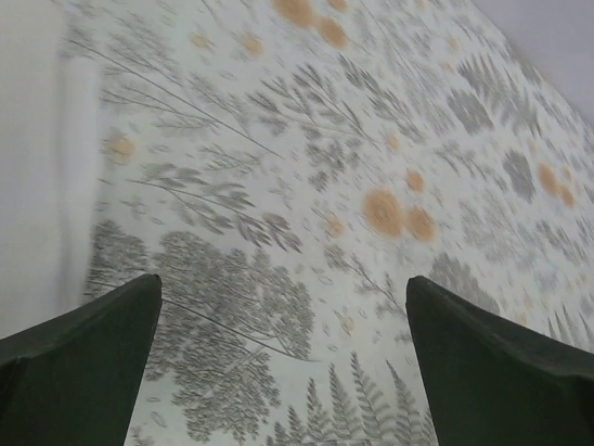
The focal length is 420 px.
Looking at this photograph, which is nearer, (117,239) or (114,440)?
(114,440)

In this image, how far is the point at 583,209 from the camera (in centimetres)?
52.7

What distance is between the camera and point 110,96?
0.234 meters

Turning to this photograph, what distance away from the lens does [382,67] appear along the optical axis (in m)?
0.383

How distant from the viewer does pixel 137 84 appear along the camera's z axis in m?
0.245

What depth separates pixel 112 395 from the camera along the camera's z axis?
0.354 ft

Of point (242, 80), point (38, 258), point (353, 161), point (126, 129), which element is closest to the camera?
point (38, 258)

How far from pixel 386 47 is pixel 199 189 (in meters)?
0.250

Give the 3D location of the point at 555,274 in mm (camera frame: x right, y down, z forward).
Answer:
(272, 54, 441)

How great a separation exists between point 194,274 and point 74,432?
14.2 cm

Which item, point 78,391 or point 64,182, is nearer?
point 78,391

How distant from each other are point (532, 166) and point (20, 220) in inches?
19.75

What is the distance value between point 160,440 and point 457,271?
26.2 cm

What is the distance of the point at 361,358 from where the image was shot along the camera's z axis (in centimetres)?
27.2

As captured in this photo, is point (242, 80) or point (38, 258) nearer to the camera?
point (38, 258)

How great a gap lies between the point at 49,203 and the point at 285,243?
134mm

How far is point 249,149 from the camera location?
275 mm

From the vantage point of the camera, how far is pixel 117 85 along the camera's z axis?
9.38 inches

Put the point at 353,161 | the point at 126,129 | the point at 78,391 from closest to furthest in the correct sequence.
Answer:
the point at 78,391, the point at 126,129, the point at 353,161

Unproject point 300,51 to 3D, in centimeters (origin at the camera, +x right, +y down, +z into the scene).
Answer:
(0.3, -13.3, 33.0)

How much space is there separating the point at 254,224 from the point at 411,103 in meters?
0.216

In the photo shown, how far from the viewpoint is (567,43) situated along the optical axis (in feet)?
1.793

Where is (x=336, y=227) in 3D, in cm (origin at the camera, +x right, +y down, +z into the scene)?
(2.7, 0.3, 29.5)
